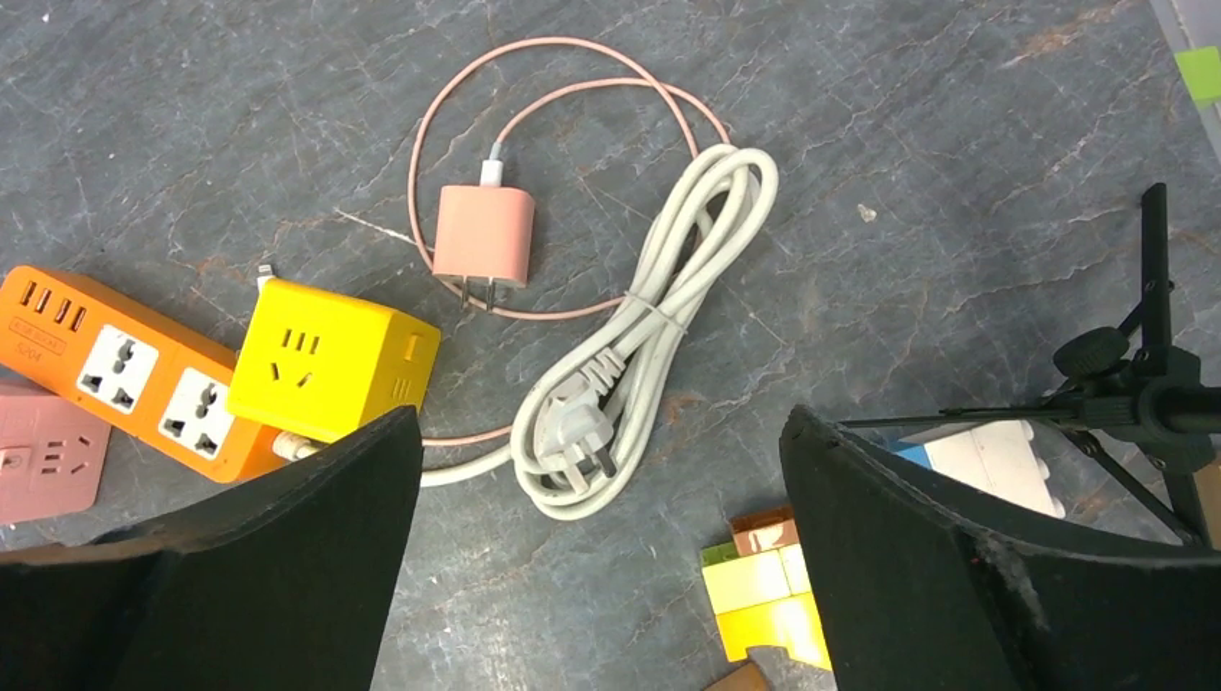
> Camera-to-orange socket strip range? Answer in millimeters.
The orange socket strip sits about 300 millimetres away.
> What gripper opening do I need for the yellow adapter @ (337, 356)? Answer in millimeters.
Close to 77 millimetres.
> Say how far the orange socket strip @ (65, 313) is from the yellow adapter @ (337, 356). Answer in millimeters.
Somewhere around 165 millimetres.
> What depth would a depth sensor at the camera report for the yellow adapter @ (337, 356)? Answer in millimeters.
I'd say 249 millimetres.
